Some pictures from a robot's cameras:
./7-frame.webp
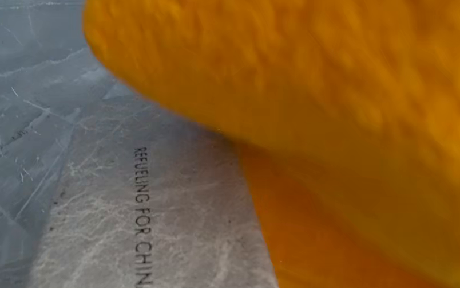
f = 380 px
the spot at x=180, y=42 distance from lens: 0.076 metres
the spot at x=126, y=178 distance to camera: 0.121 metres
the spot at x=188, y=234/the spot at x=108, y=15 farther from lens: The spot at x=188, y=234
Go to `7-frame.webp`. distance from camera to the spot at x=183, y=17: 0.073 metres
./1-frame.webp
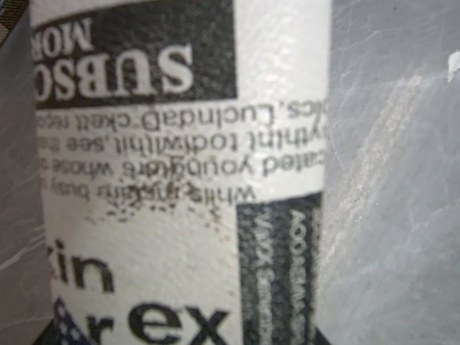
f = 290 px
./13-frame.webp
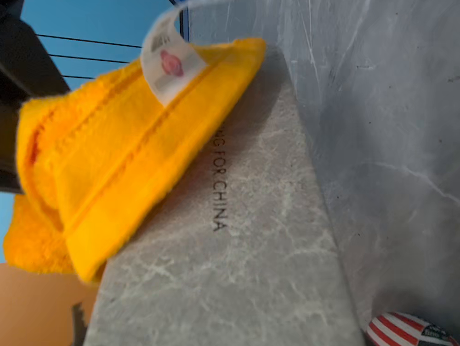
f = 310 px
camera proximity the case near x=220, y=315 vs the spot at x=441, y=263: The case near x=220, y=315
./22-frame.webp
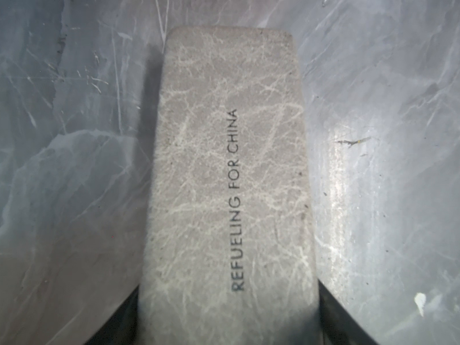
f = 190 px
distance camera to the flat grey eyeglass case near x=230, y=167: 0.084 metres
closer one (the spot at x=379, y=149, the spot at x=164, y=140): The spot at x=164, y=140
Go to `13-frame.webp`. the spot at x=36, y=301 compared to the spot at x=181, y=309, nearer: The spot at x=181, y=309
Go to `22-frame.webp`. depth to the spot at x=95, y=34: 0.137 metres
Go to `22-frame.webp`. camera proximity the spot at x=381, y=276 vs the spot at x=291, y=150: The spot at x=291, y=150
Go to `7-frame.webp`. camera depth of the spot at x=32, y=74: 0.340 metres
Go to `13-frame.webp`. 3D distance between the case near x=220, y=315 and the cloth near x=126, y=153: 0.050 metres
